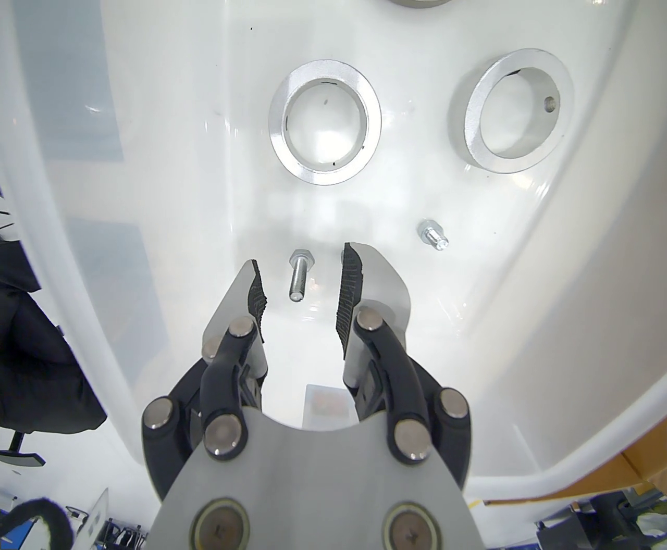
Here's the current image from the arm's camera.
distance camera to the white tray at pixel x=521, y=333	19 cm
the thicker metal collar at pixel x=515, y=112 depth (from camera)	11 cm
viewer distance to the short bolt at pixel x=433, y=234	14 cm
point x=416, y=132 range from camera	12 cm
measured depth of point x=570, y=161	12 cm
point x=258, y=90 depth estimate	11 cm
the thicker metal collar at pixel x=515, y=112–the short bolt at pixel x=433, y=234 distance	7 cm
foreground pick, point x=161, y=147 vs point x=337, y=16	Point x=337, y=16
